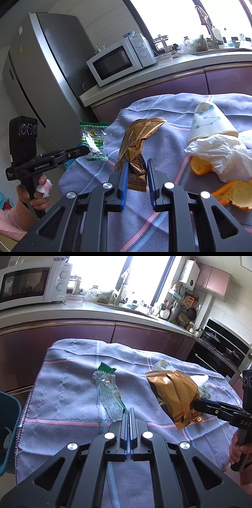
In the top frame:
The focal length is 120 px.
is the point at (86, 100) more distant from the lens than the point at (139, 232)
yes
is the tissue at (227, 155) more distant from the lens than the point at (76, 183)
no
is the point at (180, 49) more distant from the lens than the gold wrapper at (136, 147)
yes
